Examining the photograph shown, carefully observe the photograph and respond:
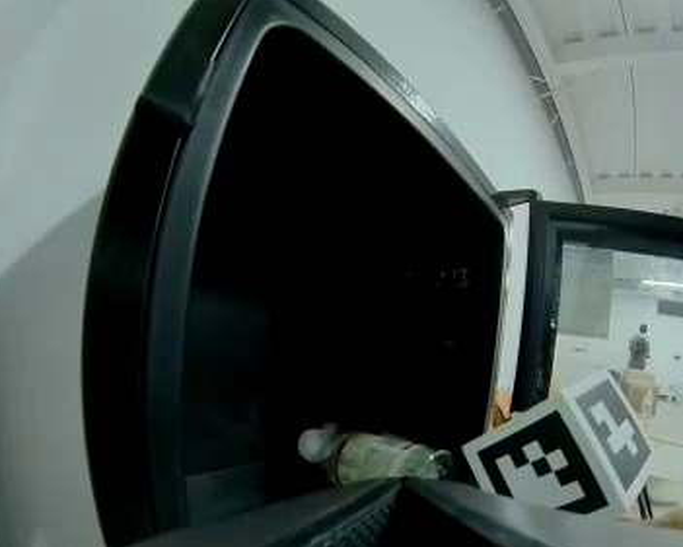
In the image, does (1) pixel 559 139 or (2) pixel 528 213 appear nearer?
(2) pixel 528 213

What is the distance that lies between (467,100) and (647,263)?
103.2 centimetres

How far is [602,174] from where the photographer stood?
2576 millimetres

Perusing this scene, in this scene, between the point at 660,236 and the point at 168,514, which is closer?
the point at 168,514

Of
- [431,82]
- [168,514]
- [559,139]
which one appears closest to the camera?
[168,514]

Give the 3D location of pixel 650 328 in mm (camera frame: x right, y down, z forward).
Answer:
(365, 47, 234)

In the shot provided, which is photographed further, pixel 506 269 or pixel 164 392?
pixel 506 269

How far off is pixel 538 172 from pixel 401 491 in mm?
2155

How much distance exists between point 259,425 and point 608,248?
565mm

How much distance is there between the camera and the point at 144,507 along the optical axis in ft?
0.270

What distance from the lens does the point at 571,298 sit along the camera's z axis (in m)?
0.288

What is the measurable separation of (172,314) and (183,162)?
0.180 ft

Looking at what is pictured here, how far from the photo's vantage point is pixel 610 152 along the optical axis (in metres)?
2.223

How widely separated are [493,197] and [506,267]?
8.6 cm

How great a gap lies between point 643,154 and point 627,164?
233mm

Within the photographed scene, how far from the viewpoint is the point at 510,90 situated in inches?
54.99

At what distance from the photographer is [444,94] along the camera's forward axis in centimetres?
91.7

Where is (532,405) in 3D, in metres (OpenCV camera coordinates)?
(0.211, 0.142, 0.261)

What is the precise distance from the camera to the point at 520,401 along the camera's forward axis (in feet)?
0.886

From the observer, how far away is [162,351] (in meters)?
0.097

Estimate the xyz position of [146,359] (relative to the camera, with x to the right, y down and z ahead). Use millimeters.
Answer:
(-69, 27, 93)

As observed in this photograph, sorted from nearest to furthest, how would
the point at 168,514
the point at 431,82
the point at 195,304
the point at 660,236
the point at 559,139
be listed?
the point at 168,514 → the point at 660,236 → the point at 195,304 → the point at 431,82 → the point at 559,139

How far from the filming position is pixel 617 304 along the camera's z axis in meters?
0.260
